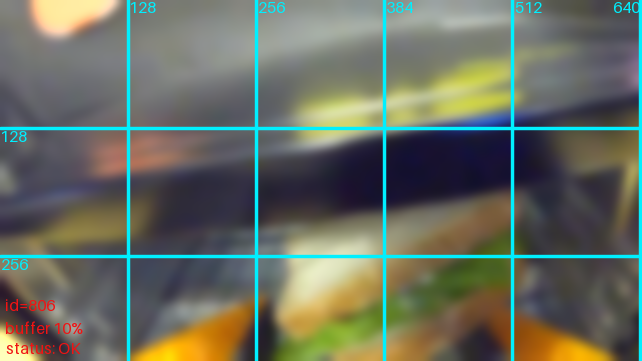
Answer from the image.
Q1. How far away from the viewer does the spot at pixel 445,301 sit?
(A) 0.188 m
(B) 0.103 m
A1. B

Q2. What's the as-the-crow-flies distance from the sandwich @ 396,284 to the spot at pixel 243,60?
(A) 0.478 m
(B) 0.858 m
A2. A

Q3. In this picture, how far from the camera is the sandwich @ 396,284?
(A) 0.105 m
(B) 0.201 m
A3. A

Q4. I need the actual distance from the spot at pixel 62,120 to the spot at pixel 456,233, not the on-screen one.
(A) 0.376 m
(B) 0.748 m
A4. B

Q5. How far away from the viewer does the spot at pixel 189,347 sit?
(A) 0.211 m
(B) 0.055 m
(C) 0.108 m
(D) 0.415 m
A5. C

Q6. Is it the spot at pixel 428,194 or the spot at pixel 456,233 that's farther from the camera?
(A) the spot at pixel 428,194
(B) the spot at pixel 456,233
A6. B

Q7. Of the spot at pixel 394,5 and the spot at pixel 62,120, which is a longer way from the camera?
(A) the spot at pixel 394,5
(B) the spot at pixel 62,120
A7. B

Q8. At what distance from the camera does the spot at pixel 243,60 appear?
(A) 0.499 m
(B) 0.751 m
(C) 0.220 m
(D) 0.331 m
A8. A

